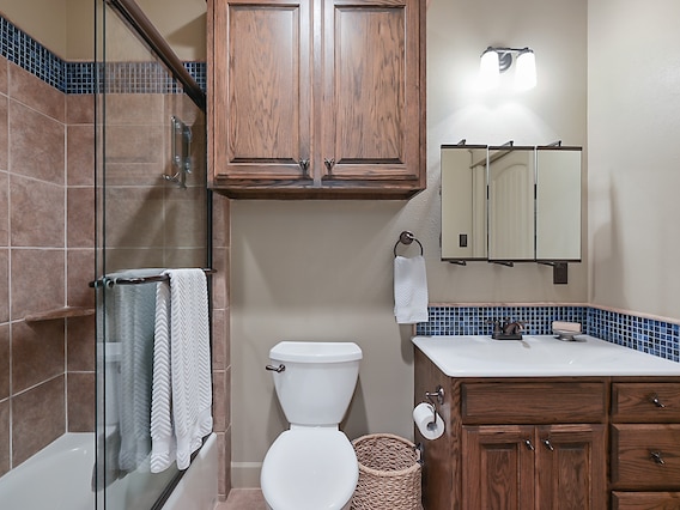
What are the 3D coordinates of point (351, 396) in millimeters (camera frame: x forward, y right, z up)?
(1927, 52, -670)

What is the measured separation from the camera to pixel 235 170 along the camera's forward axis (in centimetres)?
172

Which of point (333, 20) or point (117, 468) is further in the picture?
point (333, 20)

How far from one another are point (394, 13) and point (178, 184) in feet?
3.80

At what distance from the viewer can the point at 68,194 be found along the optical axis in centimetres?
198

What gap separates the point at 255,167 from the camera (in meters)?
1.73

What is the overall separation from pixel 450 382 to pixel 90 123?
2034mm

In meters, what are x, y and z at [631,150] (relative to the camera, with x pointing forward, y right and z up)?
(1.83, 1.29, 0.46)

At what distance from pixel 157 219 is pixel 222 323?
2.42ft

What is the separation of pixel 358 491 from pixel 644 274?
1.53m

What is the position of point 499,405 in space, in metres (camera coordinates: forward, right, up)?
(1.47, 0.57, -0.54)

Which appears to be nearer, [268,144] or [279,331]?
[268,144]

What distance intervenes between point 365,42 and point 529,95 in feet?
3.16

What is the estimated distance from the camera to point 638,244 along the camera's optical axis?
1800 mm

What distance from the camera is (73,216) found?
1.98 m

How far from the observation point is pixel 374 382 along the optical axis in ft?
7.00

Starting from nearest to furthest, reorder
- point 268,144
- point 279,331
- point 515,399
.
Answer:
1. point 515,399
2. point 268,144
3. point 279,331

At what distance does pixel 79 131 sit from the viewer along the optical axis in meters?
1.98

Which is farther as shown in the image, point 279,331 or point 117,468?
point 279,331

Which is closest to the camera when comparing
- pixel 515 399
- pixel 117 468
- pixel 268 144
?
pixel 117 468

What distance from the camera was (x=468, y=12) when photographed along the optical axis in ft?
6.94

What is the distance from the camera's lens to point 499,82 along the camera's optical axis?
2.13m

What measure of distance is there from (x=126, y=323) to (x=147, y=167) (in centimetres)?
53
